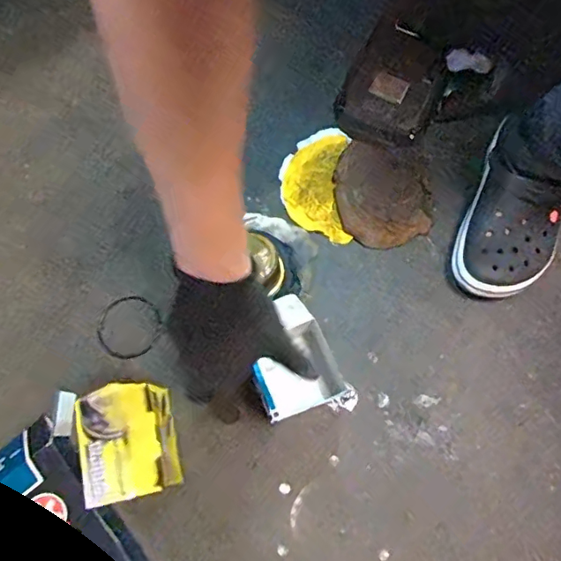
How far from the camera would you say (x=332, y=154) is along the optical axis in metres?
0.79

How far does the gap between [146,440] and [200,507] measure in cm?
13.6

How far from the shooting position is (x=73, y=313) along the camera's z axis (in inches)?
28.70

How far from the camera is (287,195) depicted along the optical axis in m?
0.77

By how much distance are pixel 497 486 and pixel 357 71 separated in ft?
1.81

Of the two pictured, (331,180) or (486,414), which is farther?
(331,180)

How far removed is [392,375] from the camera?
700mm

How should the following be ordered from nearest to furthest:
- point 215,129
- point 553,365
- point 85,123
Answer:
1. point 215,129
2. point 553,365
3. point 85,123

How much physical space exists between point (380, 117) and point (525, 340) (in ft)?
1.63

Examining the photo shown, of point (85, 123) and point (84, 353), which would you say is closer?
point (84, 353)

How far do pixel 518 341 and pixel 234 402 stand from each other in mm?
425

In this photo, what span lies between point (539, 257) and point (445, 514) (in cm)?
35.3

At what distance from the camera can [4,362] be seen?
28.31 inches

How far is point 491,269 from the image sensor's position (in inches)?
27.07

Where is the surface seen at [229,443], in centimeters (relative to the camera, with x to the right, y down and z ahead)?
(-6.7, 21.4, 68.8)

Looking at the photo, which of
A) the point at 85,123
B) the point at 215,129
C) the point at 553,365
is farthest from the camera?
the point at 85,123

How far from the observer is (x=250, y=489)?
659mm

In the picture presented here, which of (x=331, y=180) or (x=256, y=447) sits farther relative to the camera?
(x=331, y=180)

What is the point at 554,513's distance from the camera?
2.150 feet

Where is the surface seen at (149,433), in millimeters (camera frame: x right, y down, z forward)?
(-147, 172, 588)

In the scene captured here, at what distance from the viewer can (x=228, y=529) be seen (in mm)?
640

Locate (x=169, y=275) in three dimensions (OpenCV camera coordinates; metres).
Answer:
(-0.161, -0.007, 0.759)

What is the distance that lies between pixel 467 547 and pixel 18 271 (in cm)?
70.4
